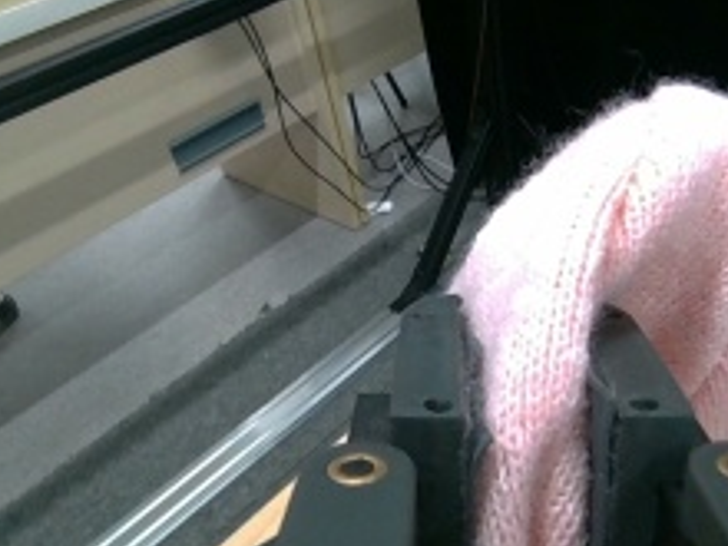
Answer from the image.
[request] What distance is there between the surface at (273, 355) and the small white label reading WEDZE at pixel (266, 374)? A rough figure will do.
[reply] No small white label reading WEDZE in view, so I can't say.
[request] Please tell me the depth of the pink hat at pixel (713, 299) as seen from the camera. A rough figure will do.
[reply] It's 0.1 m away.
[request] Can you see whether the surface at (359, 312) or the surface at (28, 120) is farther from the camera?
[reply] The surface at (359, 312) is deeper.
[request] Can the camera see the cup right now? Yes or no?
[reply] No.
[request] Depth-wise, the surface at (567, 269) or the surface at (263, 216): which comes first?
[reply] It's the surface at (567, 269).
